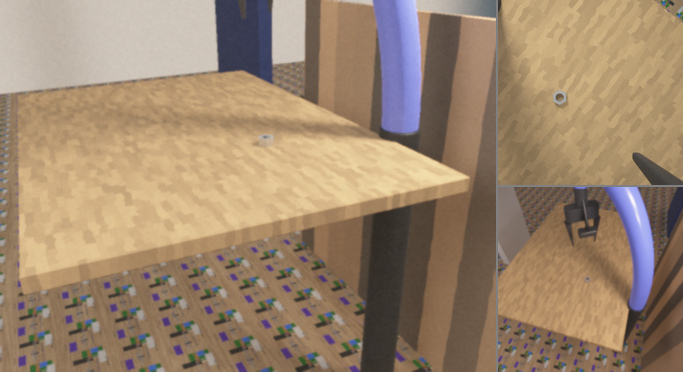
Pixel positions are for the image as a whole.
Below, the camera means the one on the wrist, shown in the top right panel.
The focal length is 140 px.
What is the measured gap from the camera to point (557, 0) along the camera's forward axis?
32.9cm

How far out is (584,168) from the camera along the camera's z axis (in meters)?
0.38

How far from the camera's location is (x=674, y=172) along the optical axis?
0.43 metres

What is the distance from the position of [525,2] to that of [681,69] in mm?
423

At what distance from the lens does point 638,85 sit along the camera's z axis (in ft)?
1.26

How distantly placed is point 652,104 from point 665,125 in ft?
0.22

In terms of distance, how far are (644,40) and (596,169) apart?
0.36 metres

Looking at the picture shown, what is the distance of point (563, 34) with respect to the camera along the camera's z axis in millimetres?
339

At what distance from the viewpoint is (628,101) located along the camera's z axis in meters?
0.39

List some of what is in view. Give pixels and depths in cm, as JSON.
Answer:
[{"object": "nut", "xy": [557, 101], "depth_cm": 33.5}]

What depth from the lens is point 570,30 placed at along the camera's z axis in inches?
13.43

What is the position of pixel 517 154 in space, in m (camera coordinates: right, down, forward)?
(-0.194, 0.167, 0.346)

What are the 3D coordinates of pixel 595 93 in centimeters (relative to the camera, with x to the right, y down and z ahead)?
(1.1, 0.3, 36.8)

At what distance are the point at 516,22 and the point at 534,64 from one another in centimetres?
10.9

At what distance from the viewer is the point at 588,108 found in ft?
1.21
